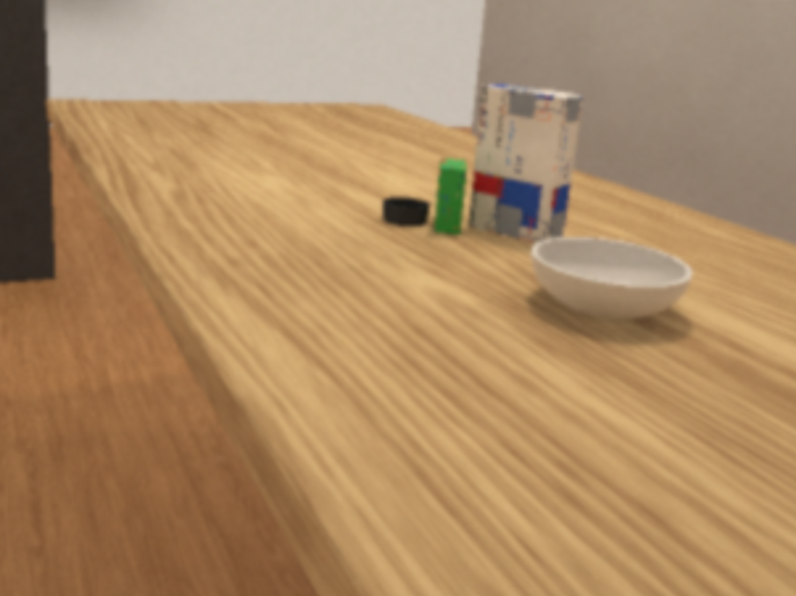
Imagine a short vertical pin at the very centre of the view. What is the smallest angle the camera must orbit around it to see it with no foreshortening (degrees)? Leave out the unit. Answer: 20
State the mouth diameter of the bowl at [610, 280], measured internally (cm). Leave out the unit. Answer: 9.8
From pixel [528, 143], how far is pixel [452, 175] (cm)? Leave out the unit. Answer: 6.8
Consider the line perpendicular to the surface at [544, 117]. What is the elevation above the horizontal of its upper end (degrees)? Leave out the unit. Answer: 0
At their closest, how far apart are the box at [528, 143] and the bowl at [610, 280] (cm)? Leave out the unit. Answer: 8.1
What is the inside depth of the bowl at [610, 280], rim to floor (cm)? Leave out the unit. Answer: 2.9
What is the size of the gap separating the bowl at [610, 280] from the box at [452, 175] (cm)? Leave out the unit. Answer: 11.8
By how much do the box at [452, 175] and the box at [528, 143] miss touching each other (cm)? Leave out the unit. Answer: 0.7
